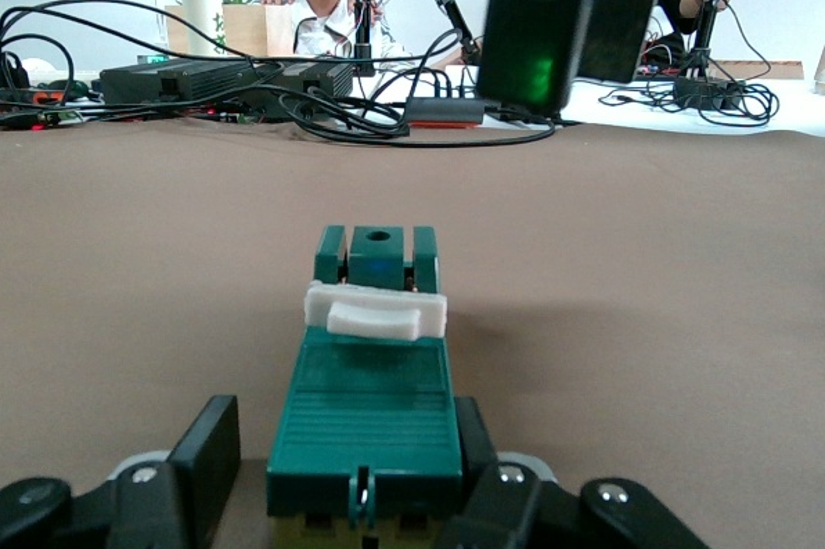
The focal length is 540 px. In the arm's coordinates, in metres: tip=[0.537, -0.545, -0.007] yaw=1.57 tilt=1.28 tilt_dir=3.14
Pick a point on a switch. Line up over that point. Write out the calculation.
Switch: pixel (367, 387)
Going straight down, the gripper lands at: (352, 444)
Gap right in the picture: about 0.005 m
Gap up in the picture: about -0.013 m, after correcting for the viewing angle (in raw pixels, the point is above the landing spot)
Picture right, in the arm's axes = (cos(yaw), sin(yaw)) = (cos(1.57), sin(1.57)) = (0.001, 1.000)
Picture up, in the arm's axes = (-sin(yaw), cos(yaw)) = (-1.000, 0.001)
Move = gap right * picture right + gap up * picture up = 0.005 * (0.001, 1.000) + (-0.013) * (-1.000, 0.001) = (0.013, 0.005) m
New position = tip + move = (0.537, -0.545) + (0.013, 0.005) = (0.550, -0.540) m
Distance to move = sqrt(0.013^2 + 0.005^2) = 0.014 m
Already lined up (within 0.02 m)? 0.014 < 0.02, so yes
